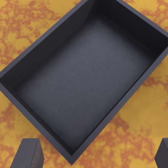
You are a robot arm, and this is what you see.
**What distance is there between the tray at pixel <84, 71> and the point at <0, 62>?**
approx. 0.130 m

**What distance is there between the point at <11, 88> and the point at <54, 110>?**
approx. 0.068 m

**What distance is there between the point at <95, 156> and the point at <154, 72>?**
approx. 0.148 m

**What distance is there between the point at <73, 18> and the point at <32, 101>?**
approx. 0.131 m

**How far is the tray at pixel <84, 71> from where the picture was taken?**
approx. 0.239 m

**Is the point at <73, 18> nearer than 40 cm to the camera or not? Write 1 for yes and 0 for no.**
1

